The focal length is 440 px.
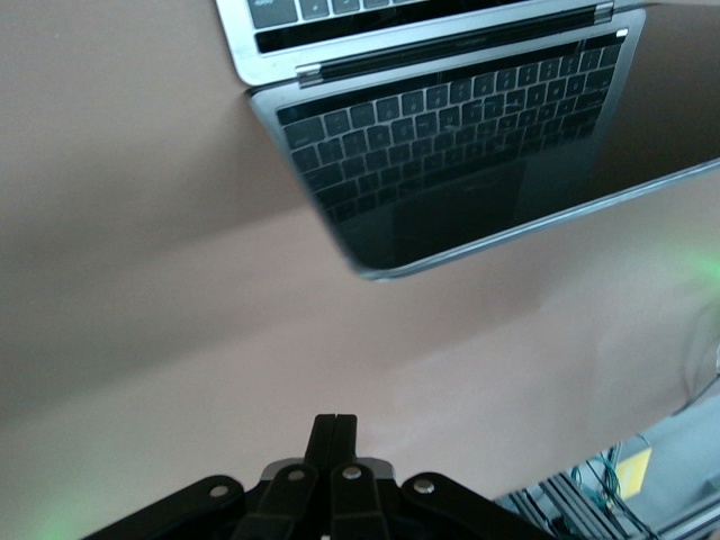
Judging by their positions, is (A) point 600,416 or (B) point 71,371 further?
(A) point 600,416

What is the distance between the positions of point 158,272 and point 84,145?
0.09 meters

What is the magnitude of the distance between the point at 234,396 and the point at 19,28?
0.900 feet

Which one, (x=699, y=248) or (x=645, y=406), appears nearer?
(x=699, y=248)

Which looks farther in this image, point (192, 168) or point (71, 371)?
point (71, 371)

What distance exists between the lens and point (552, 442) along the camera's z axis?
581 mm

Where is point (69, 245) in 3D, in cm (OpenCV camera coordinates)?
(-18.1, -1.8, 26.5)

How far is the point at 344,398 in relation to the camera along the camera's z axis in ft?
1.33

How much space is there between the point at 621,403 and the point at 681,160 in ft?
1.62

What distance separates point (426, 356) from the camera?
0.42 meters

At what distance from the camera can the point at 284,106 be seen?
254mm

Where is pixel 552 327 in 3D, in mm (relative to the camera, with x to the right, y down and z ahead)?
(204, 57, 467)

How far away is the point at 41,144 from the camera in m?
0.24

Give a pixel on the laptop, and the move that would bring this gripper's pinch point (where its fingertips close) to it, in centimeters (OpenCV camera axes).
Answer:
[473,158], offset (6.7, -12.3, 6.2)

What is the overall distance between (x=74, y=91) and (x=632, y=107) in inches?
12.24

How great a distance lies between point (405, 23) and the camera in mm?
269

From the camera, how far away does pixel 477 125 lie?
244 millimetres

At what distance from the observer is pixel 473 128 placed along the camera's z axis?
0.24 meters
